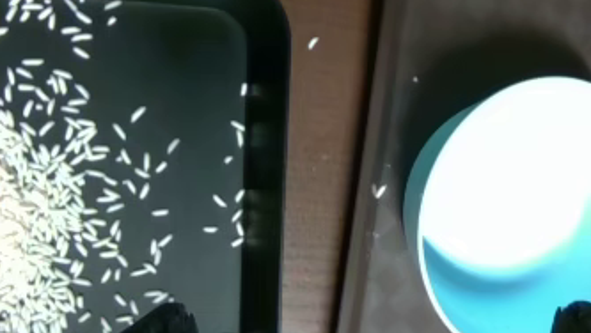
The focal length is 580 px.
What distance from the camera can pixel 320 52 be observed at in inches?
9.75

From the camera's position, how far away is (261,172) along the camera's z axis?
23.9cm

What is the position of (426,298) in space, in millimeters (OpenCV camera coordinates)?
(62, 62, 270)

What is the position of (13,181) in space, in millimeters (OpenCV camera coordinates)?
(-103, 5, 227)

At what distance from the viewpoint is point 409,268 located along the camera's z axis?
0.874 feet

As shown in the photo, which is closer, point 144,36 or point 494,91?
point 144,36

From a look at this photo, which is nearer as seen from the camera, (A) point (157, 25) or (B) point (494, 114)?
(A) point (157, 25)

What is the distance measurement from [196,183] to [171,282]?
0.136 ft

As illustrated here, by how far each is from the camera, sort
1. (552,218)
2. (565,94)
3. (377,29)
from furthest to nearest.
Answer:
(552,218) → (377,29) → (565,94)

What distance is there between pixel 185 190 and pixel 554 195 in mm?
172

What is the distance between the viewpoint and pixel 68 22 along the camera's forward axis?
224 mm

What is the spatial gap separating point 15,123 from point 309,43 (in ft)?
0.381

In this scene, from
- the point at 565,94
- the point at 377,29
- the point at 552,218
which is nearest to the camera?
the point at 565,94

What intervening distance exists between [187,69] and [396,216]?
111mm

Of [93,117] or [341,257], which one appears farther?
[341,257]

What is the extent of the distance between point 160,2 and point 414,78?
0.111m

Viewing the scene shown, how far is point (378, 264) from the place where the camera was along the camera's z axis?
26.3 centimetres

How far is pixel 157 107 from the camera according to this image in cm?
23.5

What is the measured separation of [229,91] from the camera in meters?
0.239

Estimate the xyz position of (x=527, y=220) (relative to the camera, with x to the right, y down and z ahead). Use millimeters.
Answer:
(113, 26, 270)

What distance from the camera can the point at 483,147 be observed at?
0.852 ft

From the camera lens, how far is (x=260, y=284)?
0.795ft

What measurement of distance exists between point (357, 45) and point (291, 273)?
104 millimetres
